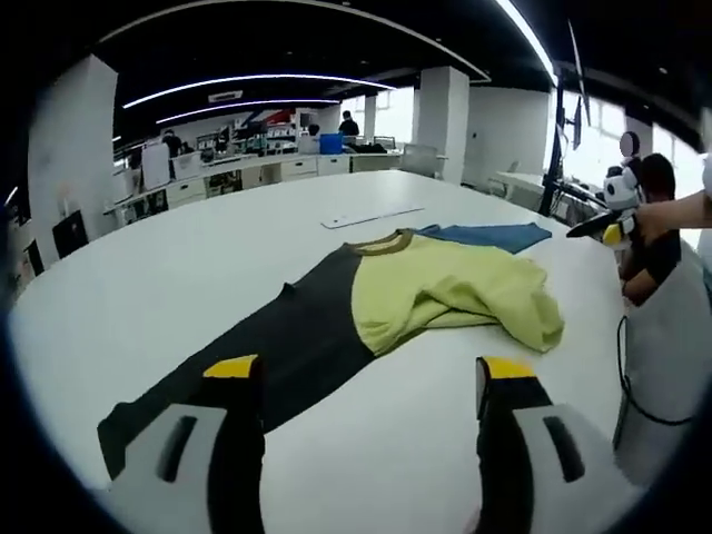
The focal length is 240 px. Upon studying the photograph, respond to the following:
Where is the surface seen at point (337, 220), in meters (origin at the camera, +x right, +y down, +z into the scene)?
(-0.065, -0.090, 0.517)

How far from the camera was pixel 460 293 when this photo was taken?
0.260 meters

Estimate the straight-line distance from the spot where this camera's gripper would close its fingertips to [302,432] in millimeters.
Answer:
92

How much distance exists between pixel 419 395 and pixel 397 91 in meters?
6.438

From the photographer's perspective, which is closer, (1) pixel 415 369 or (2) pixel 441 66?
(1) pixel 415 369

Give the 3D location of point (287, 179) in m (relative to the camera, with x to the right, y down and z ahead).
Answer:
(-0.782, -0.808, 2.134)

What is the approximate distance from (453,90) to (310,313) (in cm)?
469.6

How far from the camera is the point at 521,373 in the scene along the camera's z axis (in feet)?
0.272

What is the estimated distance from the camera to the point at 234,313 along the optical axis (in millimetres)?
249

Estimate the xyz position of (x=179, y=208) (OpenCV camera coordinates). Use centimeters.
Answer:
(-74.1, -20.9, 69.4)

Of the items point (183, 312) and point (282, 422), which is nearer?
point (282, 422)

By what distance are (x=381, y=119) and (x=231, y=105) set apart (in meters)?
3.957

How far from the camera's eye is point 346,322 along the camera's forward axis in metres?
0.239

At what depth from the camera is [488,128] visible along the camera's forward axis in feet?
12.672

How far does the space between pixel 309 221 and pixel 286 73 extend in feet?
16.603

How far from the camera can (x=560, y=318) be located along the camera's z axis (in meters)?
0.204

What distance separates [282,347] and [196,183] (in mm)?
2099

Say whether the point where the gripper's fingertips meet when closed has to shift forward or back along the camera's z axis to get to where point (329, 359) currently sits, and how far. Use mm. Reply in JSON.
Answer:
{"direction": "forward", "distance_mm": 73}

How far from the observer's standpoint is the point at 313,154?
256.5cm

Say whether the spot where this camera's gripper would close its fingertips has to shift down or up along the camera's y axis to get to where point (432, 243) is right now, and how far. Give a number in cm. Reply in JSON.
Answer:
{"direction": "up", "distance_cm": 8.3}

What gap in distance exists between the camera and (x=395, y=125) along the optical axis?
512.6cm

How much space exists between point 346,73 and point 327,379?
19.571 ft

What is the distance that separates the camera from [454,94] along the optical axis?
329.9cm

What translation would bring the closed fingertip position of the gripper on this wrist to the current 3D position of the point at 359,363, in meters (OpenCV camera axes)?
(-0.003, 0.042, 0.074)

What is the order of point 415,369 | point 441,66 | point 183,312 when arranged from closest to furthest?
point 415,369 < point 183,312 < point 441,66

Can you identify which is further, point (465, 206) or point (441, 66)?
point (441, 66)

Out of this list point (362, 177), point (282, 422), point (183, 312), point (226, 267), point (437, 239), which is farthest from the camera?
point (362, 177)
